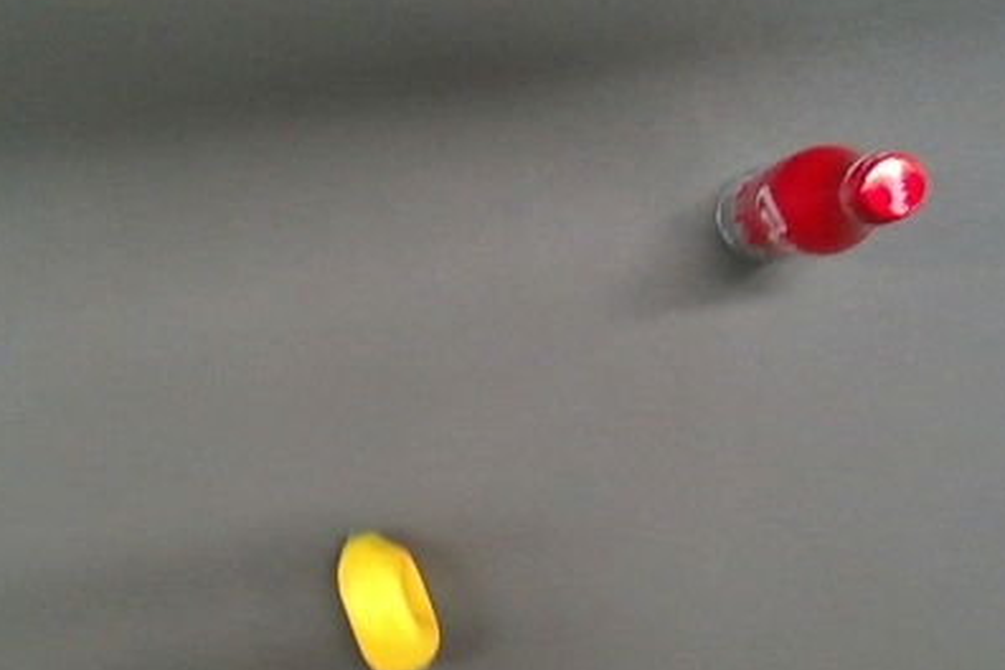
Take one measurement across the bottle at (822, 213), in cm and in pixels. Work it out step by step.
True size ≈ 5.0 cm
Opposite edges: (819, 145), (824, 254)
Size in pixels = sqrt((824 - 819)^2 + (254 - 145)^2) = 109 px
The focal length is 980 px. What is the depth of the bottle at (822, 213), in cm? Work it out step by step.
Distance = focal length * true size / size in pixels = 980 * 5.0 / 109 = 45.0 cm
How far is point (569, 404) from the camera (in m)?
0.58
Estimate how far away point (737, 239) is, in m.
0.54
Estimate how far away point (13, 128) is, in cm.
55.2
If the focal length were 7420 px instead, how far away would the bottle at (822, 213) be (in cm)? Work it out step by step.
Distance = focal length * true size / size in pixels = 7420 * 5.0 / 109 = 340.4 cm
